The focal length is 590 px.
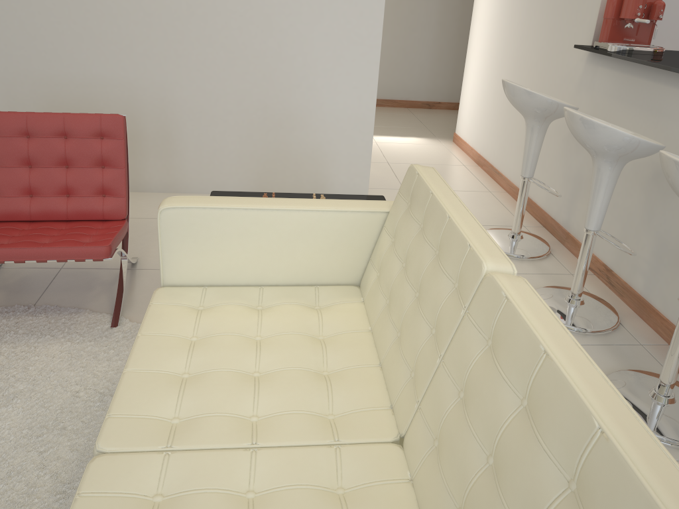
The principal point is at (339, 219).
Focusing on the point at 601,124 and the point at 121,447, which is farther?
the point at 601,124

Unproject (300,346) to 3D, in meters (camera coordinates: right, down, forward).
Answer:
(-0.12, 0.38, 1.77)

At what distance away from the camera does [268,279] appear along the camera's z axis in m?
2.11

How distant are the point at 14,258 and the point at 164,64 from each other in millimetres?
1886

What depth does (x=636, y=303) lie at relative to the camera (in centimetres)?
299

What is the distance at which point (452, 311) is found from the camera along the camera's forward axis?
136 centimetres

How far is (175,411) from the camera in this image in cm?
150

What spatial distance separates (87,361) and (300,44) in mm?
2416

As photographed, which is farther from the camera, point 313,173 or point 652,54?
point 313,173

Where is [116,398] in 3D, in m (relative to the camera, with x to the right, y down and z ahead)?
(-0.58, 0.46, 1.51)

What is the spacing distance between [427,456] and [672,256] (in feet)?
6.67

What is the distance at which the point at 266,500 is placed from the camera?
126cm

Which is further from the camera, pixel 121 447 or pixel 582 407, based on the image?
pixel 121 447

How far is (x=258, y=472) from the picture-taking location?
4.35ft

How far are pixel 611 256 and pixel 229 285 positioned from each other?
2.21 metres

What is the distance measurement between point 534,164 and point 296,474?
104 inches

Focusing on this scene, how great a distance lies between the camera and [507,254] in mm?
3519

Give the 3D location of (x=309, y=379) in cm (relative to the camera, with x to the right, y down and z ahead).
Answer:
(-8, 44, 163)

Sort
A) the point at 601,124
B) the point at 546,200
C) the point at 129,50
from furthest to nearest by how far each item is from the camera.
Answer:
the point at 546,200
the point at 129,50
the point at 601,124

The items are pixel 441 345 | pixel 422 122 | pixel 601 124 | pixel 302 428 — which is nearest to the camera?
pixel 441 345

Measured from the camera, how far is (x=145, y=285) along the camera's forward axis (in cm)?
293

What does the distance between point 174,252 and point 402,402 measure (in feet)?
3.20

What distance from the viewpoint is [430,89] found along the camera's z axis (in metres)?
7.54
